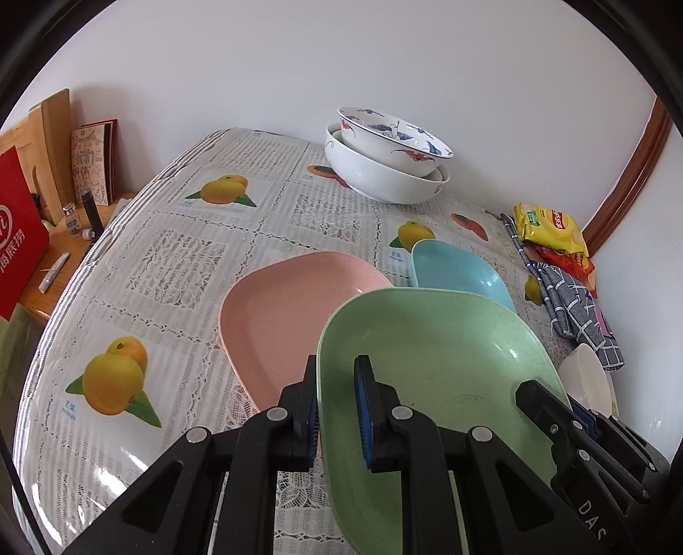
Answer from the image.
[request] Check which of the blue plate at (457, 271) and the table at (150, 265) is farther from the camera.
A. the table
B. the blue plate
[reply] B.
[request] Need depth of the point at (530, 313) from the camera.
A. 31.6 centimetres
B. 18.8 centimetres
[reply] A.
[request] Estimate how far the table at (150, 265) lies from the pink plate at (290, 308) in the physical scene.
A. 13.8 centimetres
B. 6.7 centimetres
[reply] A.
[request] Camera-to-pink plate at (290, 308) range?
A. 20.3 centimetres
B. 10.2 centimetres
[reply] A.
